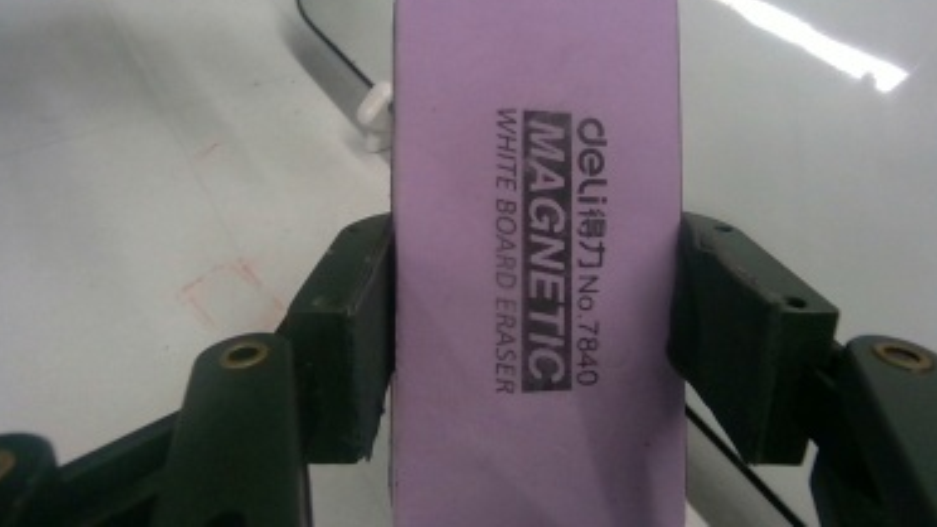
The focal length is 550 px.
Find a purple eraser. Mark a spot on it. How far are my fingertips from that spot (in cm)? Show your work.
Where the fingertips would meet: at (528, 255), depth ≈ 11.2 cm
Purple eraser: at (540, 442), depth ≈ 9.2 cm
Ahead = object depth − fingertip depth = 9.2 − 11.2 = -2.0 cm
Right of the fingertips ≈ 0.0 cm
Down from the fingertips ≈ 3.0 cm
Total distance = √(ahead² + right² + down²) = √((-2.0)² + 0.0² + 3.0²) = 3.6 cm
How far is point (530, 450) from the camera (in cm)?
9.1
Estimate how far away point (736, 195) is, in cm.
16.9
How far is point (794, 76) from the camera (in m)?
0.164
